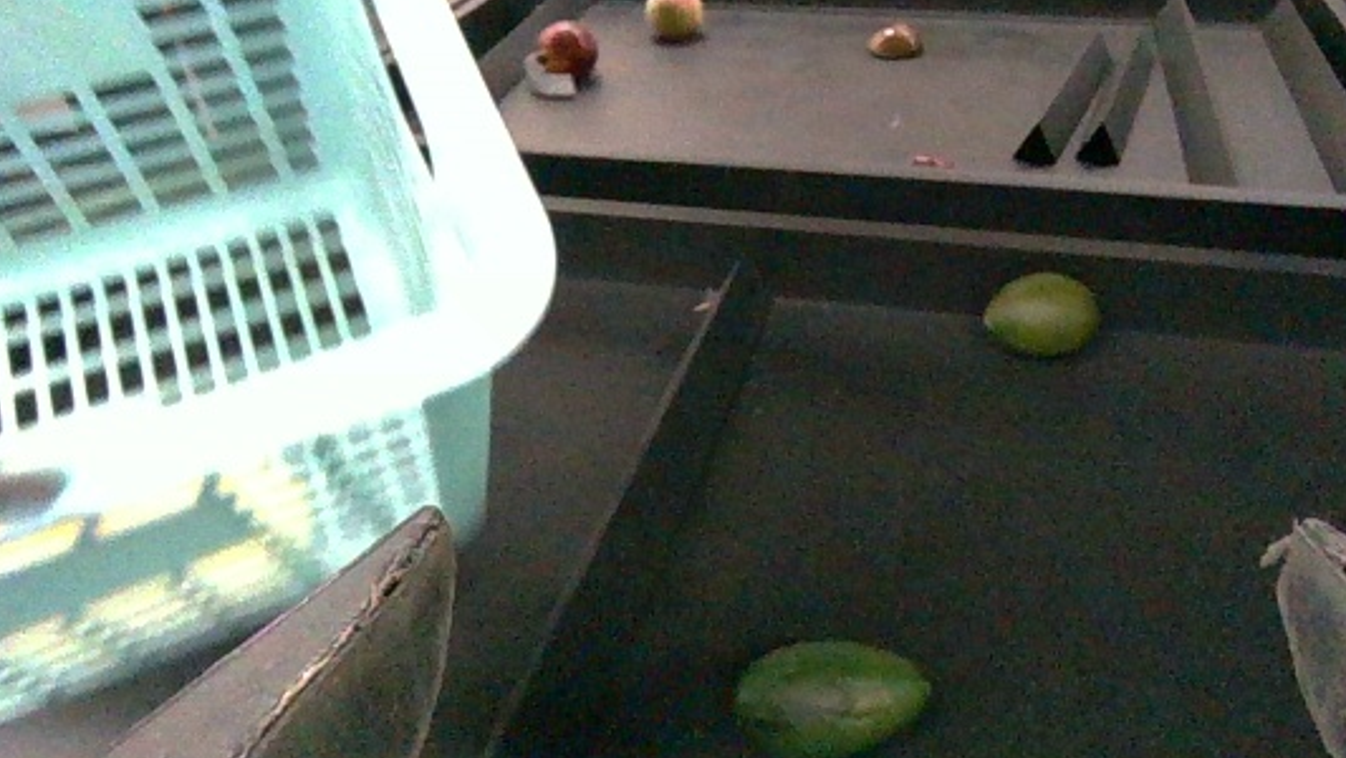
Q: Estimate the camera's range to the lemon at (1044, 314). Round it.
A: It's about 80 centimeters away.
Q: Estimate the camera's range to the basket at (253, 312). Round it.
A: It's about 44 centimeters away.
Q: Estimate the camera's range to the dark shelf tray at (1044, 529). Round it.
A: It's about 66 centimeters away.
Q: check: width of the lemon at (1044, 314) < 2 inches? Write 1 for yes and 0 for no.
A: 0
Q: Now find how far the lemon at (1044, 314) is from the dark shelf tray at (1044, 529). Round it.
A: It's about 20 centimeters.
